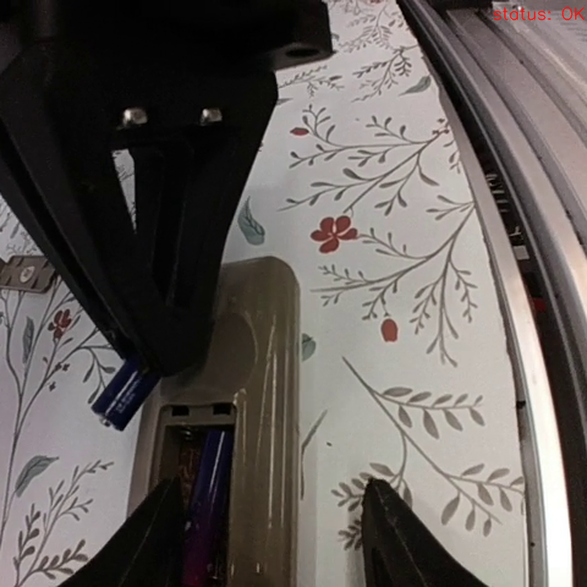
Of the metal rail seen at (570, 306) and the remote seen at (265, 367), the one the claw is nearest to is the remote.
